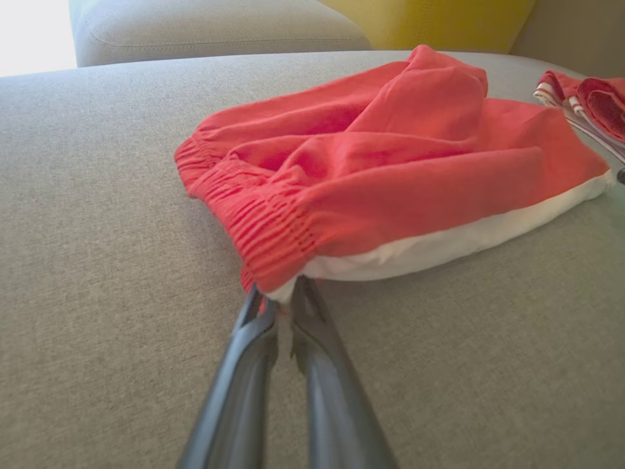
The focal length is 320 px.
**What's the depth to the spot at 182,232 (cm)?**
15.5 centimetres.

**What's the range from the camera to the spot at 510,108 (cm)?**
25.2 centimetres.

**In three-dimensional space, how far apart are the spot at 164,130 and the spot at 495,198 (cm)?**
20.4 centimetres.

